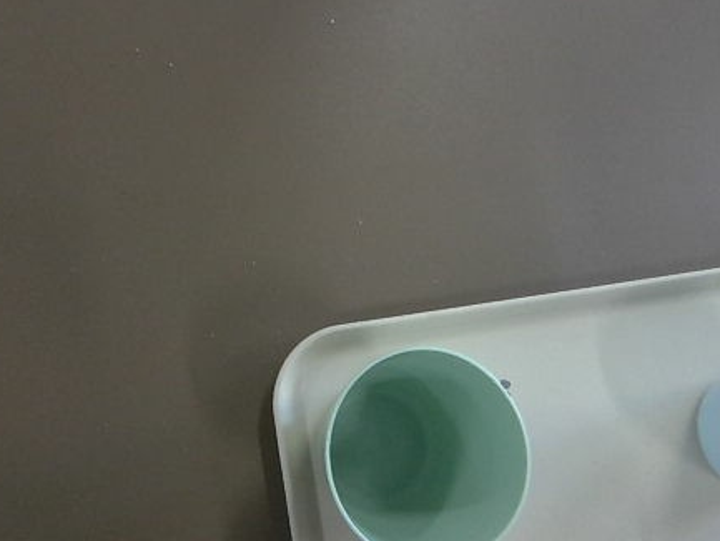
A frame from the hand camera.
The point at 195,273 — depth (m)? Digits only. 0.359
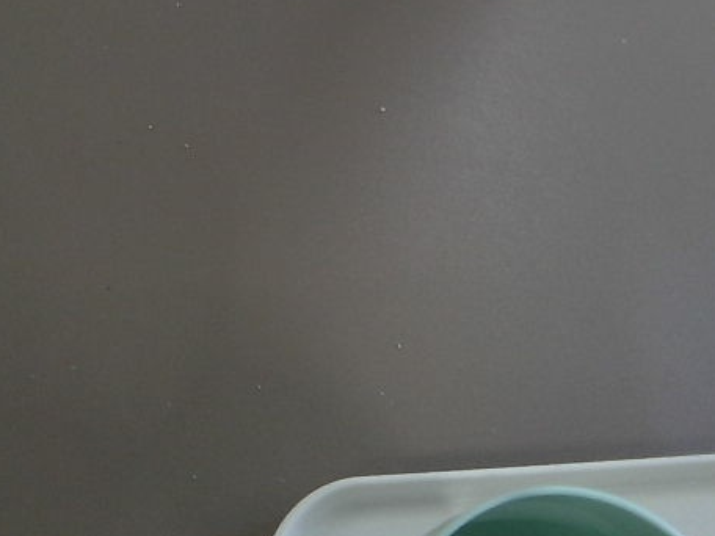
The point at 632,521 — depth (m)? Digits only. 0.214
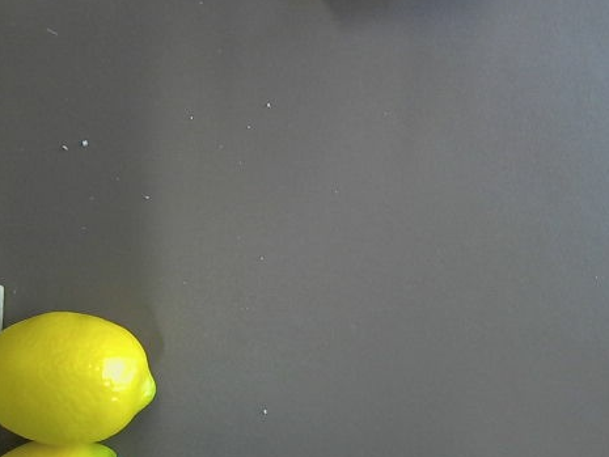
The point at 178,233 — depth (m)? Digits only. 0.343
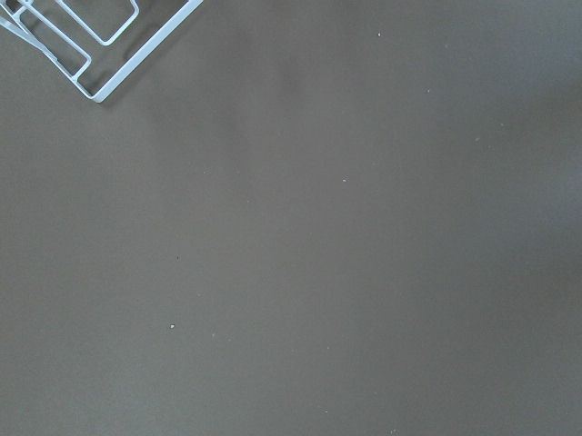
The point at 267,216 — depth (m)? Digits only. 0.377
